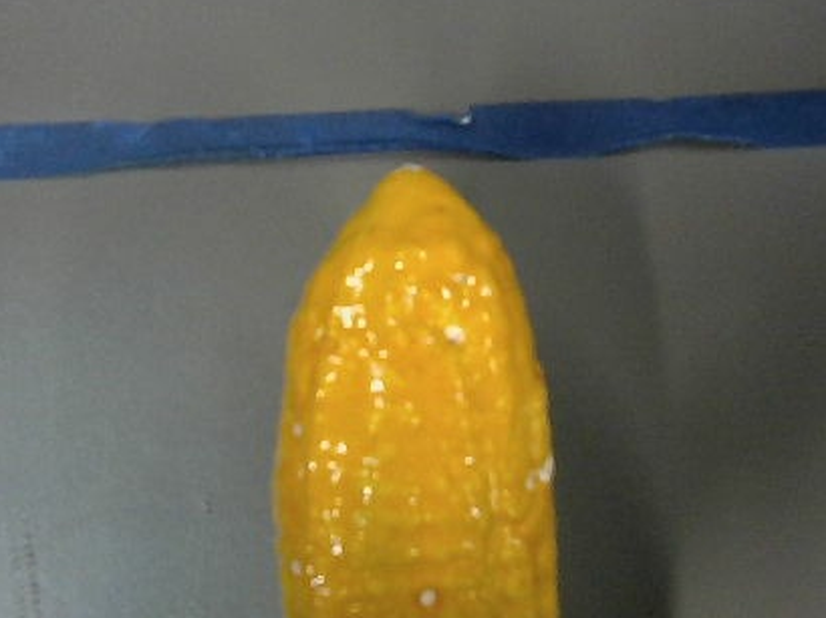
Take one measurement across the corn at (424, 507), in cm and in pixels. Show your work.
Real span ~ 3.9 cm
Edges: (277, 513), (553, 502)
Apparent span = sqrt((553 - 277)**2 + (513 - 502)**2) = 276 px
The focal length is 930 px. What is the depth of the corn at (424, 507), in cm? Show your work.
Depth = focal length * real span / apparent span = 930 * 3.9 / 276 = 13.1 cm
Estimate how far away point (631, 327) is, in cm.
17.0
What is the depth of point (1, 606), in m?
0.180
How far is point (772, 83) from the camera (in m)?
0.164
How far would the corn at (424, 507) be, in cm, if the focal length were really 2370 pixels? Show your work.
Depth = focal length * real span / apparent span = 2370 * 3.9 / 276 = 33.5 cm
